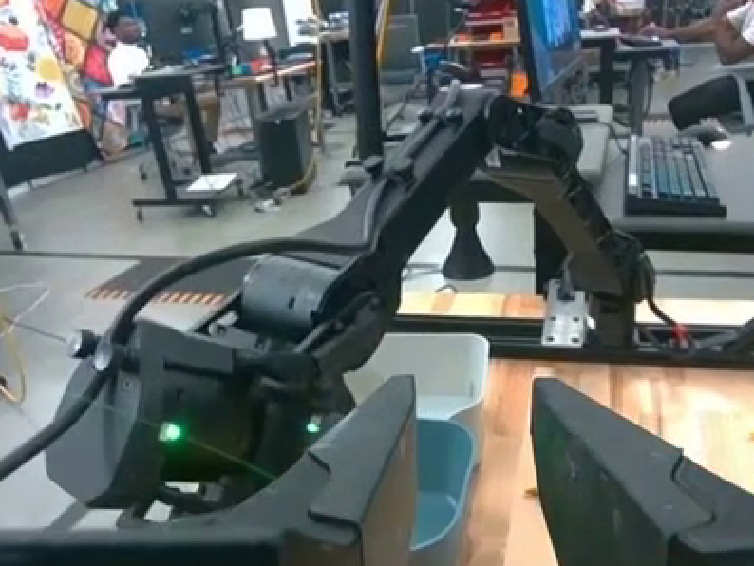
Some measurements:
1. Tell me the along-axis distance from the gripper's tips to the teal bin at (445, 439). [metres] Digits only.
0.370
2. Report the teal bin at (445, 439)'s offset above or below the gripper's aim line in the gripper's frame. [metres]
0.248 down
